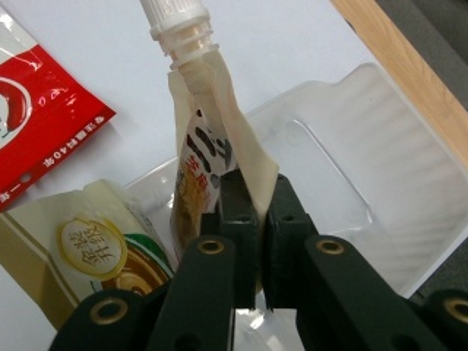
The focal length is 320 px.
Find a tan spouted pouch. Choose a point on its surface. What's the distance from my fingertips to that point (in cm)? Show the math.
Where the fingertips would meet: at (248, 193), depth ~ 11.2 cm
Tan spouted pouch: at (73, 244), depth ~ 9.9 cm
Forward = object depth - fingertip depth = 9.9 - 11.2 = -1.3 cm
Right of the fingertips ~ -5.6 cm
Down from the fingertips ~ 1.5 cm
Total distance = sqrt(forward**2 + right**2 + down**2) = sqrt((-1.3)**2 + (-5.6)**2 + 1.5**2) = 5.9 cm
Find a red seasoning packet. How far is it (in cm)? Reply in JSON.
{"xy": [8, 114], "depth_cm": 24.3}
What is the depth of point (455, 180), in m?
0.225
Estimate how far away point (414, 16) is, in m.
1.320
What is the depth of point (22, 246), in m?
0.086
